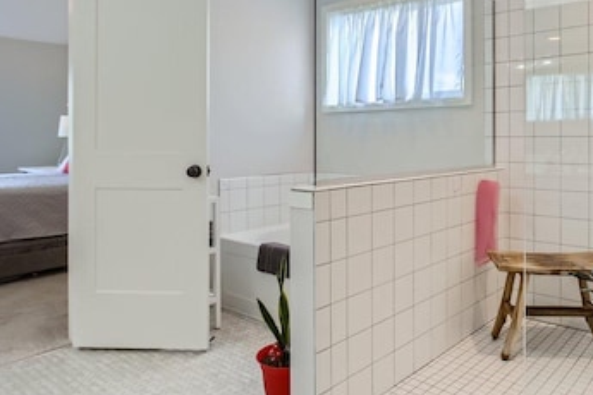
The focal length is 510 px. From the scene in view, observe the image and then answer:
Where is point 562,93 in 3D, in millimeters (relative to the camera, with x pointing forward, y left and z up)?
(2255, -1276, 494)

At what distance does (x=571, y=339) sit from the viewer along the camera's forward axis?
2.30m

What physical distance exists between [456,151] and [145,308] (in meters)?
1.77

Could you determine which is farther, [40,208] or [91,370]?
[40,208]

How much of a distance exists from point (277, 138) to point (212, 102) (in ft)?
1.94

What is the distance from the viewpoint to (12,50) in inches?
261

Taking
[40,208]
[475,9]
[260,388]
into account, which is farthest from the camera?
[40,208]

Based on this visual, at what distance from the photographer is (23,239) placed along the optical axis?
4.00 metres

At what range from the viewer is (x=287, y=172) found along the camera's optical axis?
374 cm

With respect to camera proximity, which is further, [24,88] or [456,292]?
[24,88]

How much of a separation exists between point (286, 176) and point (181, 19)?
57.0 inches

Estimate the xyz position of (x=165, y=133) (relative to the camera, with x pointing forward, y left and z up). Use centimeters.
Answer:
(261, 62, 33)

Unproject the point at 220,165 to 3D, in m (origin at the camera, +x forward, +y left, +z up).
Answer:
(3.33, 0.46, 0.21)

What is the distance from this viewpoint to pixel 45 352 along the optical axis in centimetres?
274

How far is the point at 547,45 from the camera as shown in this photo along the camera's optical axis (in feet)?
7.34

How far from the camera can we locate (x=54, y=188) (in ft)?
13.8

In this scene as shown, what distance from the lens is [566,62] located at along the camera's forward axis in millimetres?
2243

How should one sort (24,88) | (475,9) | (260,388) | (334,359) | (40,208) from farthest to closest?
1. (24,88)
2. (40,208)
3. (475,9)
4. (260,388)
5. (334,359)

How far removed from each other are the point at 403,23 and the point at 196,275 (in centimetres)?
167

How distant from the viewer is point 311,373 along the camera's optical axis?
1.76m

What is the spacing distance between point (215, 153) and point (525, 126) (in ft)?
6.10

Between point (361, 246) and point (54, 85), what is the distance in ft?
20.4

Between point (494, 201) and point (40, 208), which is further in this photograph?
point (40, 208)
